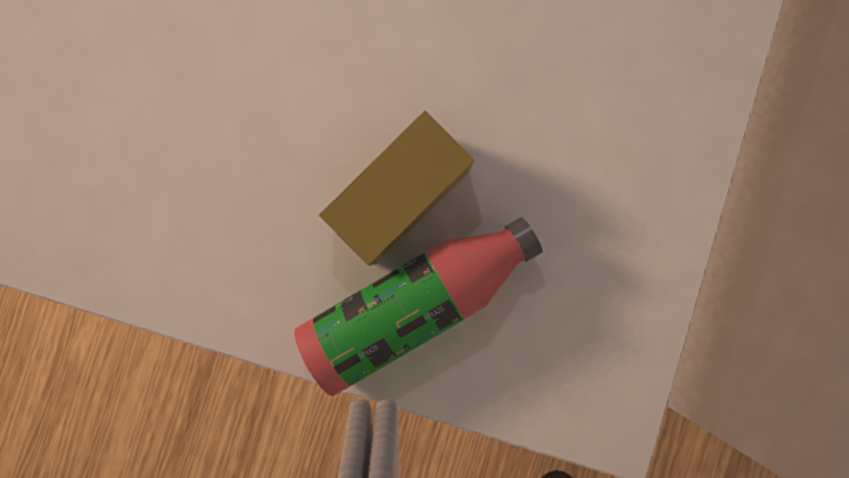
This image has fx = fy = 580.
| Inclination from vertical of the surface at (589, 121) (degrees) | 90 deg |
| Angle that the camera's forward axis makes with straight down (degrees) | 2 deg |
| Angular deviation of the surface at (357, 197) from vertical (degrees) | 90 deg |
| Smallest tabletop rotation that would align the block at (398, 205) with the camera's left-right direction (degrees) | 45 deg |
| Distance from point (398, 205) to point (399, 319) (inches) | 3 in |
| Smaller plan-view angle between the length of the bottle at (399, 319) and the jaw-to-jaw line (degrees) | 30 deg |
